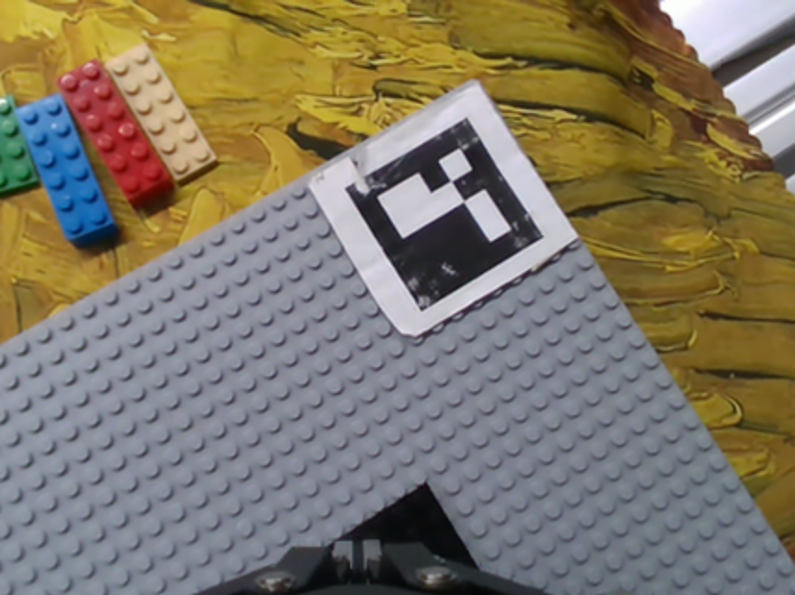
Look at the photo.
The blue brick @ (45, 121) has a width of 1.6 cm.
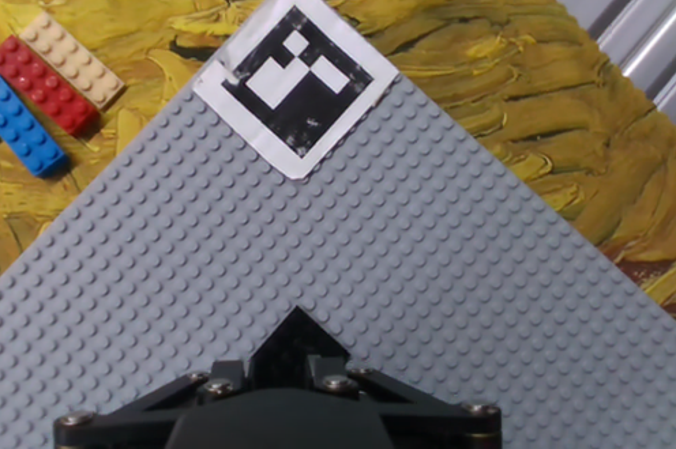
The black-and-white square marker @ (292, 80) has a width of 6.8 cm.
